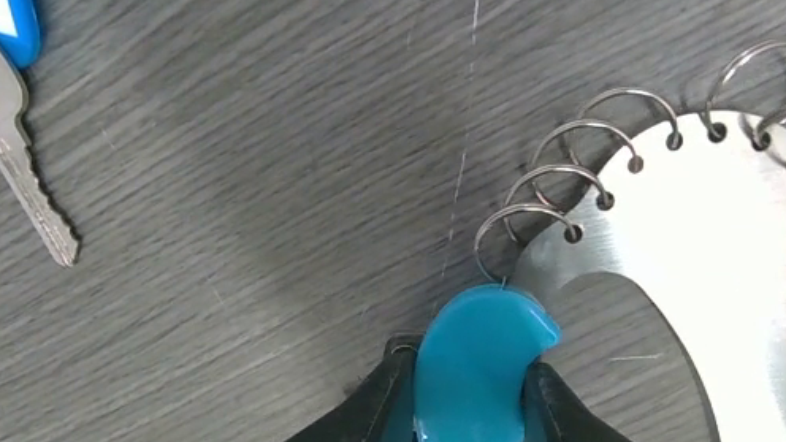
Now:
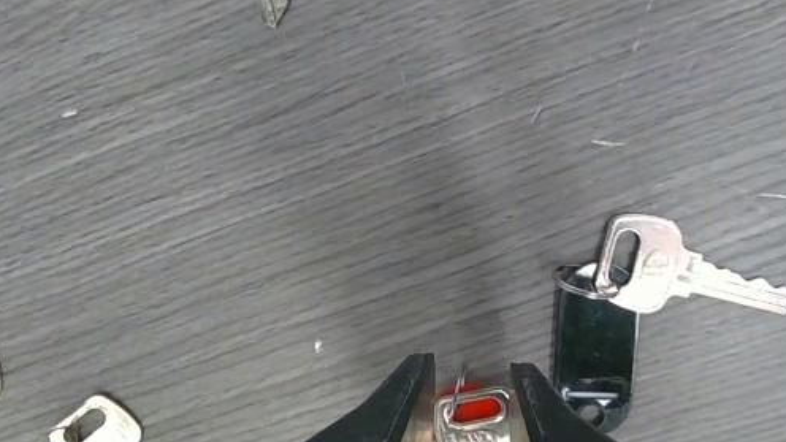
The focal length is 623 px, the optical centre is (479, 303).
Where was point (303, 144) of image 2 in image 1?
[136, 371]
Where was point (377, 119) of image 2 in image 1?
[204, 338]
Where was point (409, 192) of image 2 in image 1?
[254, 401]
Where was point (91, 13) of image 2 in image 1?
out of view
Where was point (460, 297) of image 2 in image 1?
out of view
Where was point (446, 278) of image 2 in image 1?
out of view
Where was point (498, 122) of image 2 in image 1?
[326, 326]
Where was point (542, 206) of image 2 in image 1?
hidden
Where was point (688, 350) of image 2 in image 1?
out of view
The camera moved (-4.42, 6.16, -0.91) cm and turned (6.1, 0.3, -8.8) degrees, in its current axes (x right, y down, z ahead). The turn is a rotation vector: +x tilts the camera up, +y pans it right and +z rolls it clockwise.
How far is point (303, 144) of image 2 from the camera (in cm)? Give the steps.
In image 1: (136, 371)
Lens distortion: small
Without the rotation = (136, 371) rotated by (-6.1, -0.3, 8.8) degrees = (116, 384)
Parallax in y = 384 - 144 = 240 px
Pixels from centre = 384 - 303 = 81 px
Depth = (focal length × move down - pixels from centre × move ahead) / parallax = (623 × 6.16 - 81 × (-0.91)) / 240 = (3837.68 - (-73.71)) / 240 = 3911.39 / 240 = 16.3 cm
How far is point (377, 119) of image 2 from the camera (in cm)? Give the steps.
In image 1: (204, 338)
Lens distortion: small
Without the rotation = (204, 338) rotated by (-6.1, -0.3, 8.8) degrees = (191, 362)
Parallax in y = 362 - 119 = 243 px
Pixels from centre = 362 - 303 = 59 px
Depth = (focal length × move down - pixels from centre × move ahead) / parallax = (623 × 6.16 - 59 × (-0.91)) / 243 = (3837.68 - (-53.69)) / 243 = 3891.37 / 243 = 16.0 cm
